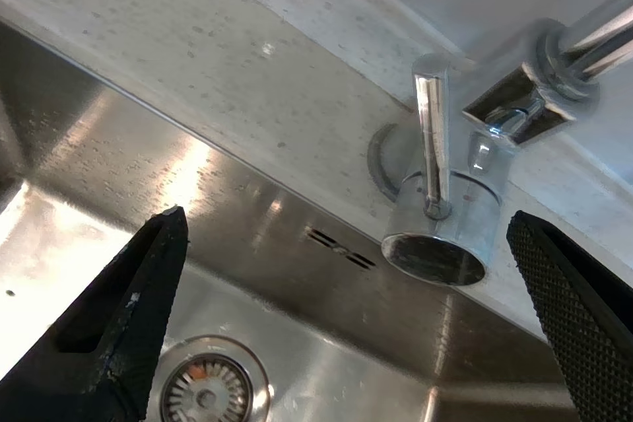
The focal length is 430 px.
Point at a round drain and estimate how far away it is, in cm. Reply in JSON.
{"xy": [206, 398], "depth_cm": 39.6}
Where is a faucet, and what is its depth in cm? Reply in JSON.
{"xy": [529, 92], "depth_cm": 17.2}
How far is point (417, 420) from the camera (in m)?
0.474
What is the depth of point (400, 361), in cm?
45.1
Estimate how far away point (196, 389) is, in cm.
39.4
